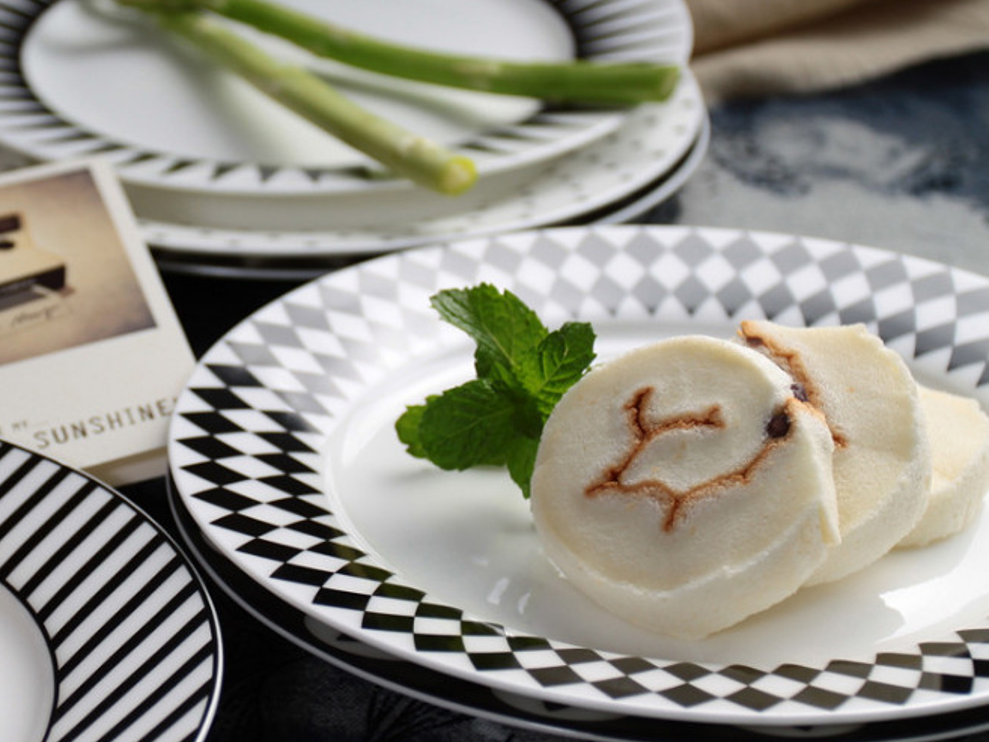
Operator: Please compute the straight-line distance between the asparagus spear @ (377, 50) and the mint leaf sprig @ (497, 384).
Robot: 17.0 centimetres
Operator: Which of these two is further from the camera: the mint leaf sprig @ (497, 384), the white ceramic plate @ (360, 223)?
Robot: the white ceramic plate
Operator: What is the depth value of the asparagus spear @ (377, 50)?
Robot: 59.5 centimetres
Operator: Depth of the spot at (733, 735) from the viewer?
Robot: 39.0 centimetres
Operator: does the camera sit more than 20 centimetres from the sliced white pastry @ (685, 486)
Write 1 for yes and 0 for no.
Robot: 1
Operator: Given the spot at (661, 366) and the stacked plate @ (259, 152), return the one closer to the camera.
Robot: the spot at (661, 366)
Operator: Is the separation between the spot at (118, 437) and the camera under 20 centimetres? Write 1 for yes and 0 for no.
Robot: 0
